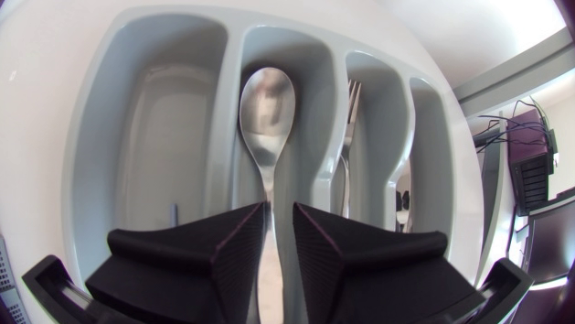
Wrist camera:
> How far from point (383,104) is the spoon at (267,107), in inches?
About 3.6 in, straight-line.
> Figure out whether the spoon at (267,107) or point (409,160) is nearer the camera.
Looks like the spoon at (267,107).
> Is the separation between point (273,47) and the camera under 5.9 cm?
No
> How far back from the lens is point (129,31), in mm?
80 mm from the camera.
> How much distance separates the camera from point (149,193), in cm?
11.9 cm.
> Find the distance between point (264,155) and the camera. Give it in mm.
It's 140 mm away.
